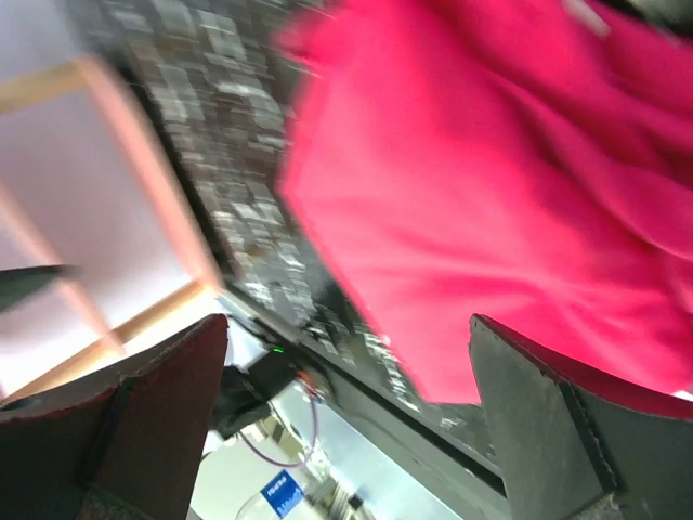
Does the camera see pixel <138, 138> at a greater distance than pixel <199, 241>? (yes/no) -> no
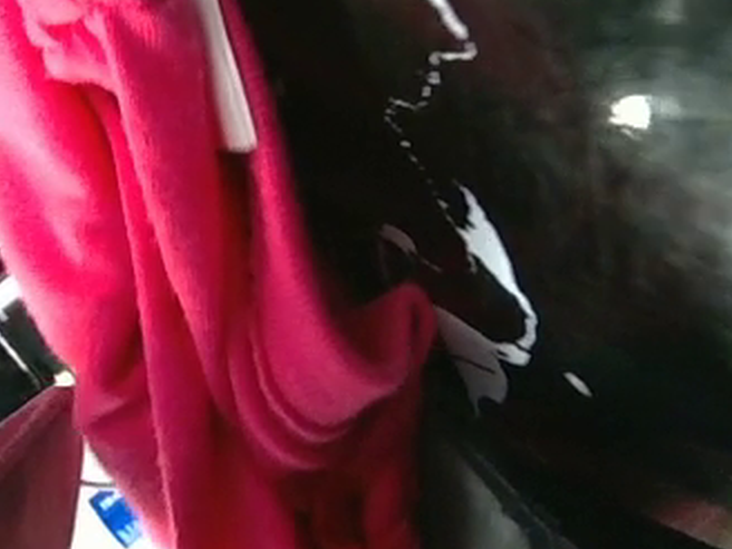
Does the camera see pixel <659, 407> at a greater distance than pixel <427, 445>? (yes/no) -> no
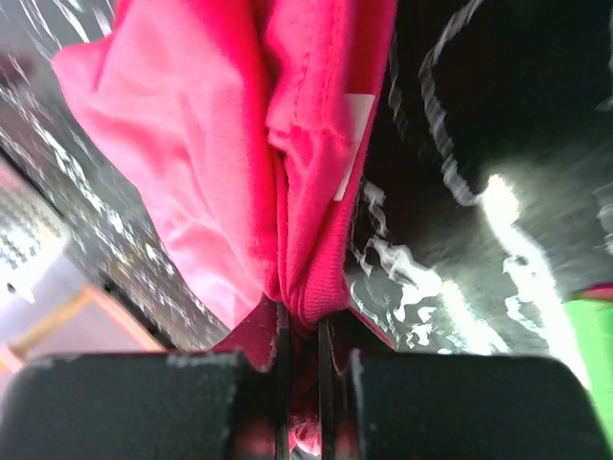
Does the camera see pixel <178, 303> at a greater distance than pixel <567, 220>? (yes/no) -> yes
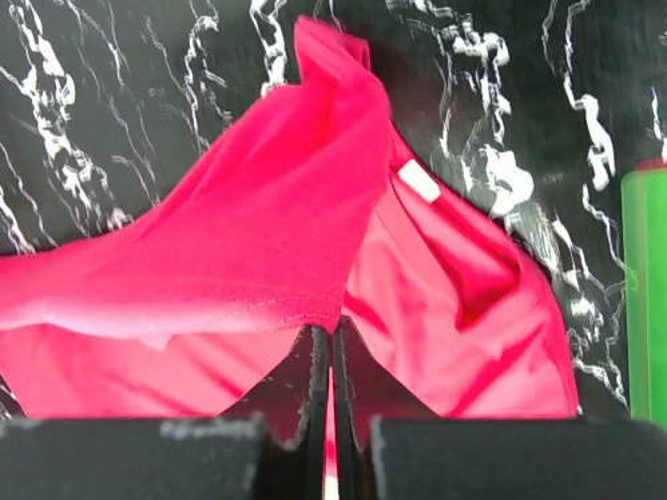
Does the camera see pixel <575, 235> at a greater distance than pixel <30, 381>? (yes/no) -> no
